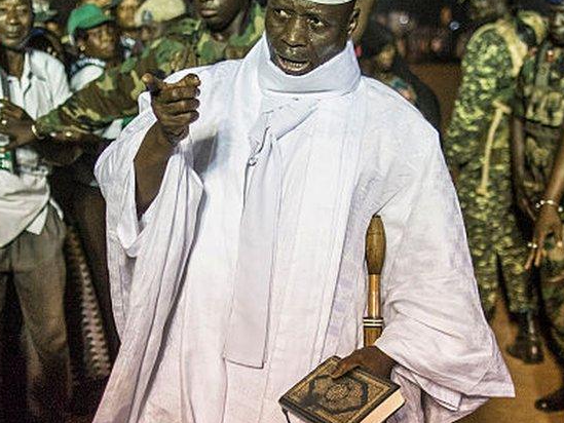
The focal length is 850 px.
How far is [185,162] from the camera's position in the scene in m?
2.27

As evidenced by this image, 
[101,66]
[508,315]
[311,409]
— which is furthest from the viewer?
[508,315]

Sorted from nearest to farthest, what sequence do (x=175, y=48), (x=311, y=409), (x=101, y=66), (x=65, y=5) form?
(x=311, y=409) → (x=175, y=48) → (x=101, y=66) → (x=65, y=5)

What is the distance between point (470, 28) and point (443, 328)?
4.80m

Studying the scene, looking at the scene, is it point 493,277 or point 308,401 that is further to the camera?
point 493,277

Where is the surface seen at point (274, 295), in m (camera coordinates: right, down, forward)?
(-0.02, 0.23, 2.33)

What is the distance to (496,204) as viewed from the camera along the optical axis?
6009mm

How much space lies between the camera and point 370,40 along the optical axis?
670 centimetres

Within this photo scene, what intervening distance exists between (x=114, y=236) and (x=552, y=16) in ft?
12.9

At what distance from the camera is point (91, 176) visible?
5.04m

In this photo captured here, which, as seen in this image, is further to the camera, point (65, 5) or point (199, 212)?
point (65, 5)

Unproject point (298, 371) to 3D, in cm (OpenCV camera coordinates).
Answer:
(4, 43, 232)

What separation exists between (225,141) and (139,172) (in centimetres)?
27

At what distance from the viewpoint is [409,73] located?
7204mm

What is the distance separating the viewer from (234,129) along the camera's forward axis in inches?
95.0

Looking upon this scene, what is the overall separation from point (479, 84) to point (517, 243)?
3.86 ft

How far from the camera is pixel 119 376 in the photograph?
236 centimetres

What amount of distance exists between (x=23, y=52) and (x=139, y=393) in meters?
2.62

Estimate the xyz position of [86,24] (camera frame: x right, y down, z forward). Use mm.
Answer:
(-1300, -1250, 5659)

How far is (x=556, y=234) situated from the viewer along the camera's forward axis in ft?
13.3

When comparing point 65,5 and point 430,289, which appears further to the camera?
point 65,5

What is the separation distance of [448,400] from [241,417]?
571mm

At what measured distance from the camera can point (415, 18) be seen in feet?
52.9
